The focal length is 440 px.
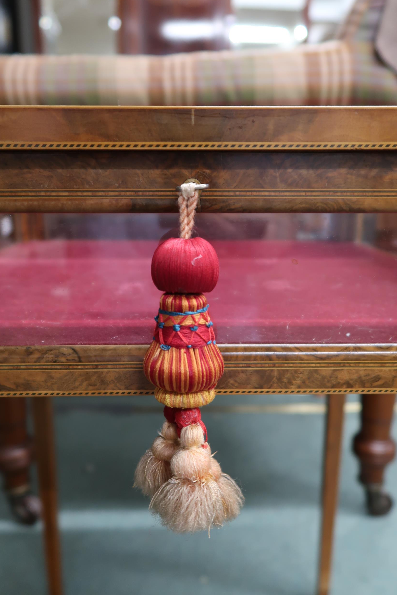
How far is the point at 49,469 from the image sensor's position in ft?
2.34

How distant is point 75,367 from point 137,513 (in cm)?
59

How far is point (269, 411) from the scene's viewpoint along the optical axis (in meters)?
1.16

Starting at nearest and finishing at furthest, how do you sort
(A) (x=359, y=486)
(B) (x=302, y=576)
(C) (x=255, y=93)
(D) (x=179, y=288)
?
(D) (x=179, y=288) → (C) (x=255, y=93) → (B) (x=302, y=576) → (A) (x=359, y=486)

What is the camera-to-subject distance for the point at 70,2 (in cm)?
116

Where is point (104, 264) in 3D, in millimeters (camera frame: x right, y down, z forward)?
(-103, -36, 482)

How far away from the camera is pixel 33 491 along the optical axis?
901mm

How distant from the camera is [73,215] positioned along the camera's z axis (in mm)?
396

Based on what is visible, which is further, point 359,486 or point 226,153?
point 359,486

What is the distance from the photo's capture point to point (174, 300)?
0.32 m

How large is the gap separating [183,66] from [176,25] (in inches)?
28.4

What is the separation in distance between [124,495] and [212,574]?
23 centimetres

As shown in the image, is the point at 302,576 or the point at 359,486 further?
the point at 359,486

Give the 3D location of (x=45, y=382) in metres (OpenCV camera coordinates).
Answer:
(-0.13, 0.07, 0.38)

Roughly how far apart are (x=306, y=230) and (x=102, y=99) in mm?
306

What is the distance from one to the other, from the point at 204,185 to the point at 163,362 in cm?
14

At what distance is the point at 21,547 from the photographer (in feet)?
2.61

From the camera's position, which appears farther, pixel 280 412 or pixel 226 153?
pixel 280 412

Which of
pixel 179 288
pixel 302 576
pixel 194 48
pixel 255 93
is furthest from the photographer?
pixel 194 48

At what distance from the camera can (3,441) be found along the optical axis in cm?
83

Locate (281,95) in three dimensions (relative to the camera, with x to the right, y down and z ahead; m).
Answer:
(0.10, -0.24, 0.52)

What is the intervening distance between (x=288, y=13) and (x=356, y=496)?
1201mm

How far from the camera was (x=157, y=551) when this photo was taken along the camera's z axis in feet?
2.53
